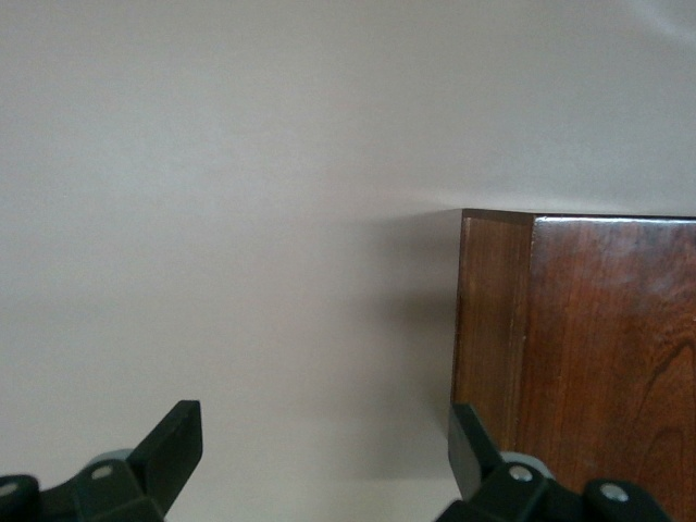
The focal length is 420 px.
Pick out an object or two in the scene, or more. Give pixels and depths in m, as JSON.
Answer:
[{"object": "box", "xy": [588, 349], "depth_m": 0.389}]

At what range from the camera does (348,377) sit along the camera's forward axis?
0.607 m

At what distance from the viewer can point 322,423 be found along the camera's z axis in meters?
0.616

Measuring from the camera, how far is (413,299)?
59.4 cm

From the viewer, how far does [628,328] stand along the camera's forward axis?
0.388 meters

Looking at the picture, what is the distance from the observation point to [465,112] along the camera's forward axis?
55.8 cm

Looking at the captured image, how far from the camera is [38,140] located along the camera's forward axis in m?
0.541

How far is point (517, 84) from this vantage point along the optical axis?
555mm

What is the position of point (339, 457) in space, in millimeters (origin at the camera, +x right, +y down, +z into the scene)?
(-17, 286, 626)

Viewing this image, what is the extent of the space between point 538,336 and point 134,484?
1.168 feet

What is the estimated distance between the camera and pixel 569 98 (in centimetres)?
56.1

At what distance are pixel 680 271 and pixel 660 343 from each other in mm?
69

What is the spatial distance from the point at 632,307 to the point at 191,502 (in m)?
0.638

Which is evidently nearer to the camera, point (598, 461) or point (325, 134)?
point (598, 461)

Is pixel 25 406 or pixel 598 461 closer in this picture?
pixel 598 461

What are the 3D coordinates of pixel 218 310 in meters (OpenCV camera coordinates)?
(-0.185, 0.062, 0.585)

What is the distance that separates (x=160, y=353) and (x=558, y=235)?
20.66 inches

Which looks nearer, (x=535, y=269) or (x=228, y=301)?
(x=535, y=269)
